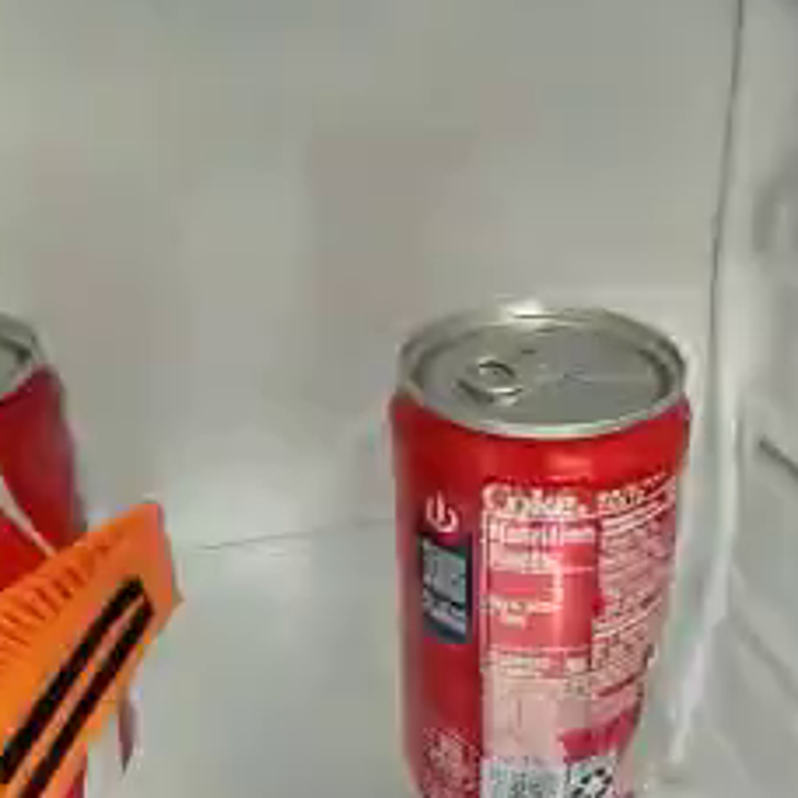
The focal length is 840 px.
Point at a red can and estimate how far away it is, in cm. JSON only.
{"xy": [537, 414], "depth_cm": 14.2}
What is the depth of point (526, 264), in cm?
29.4
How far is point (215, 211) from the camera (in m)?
0.257
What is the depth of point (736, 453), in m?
0.341
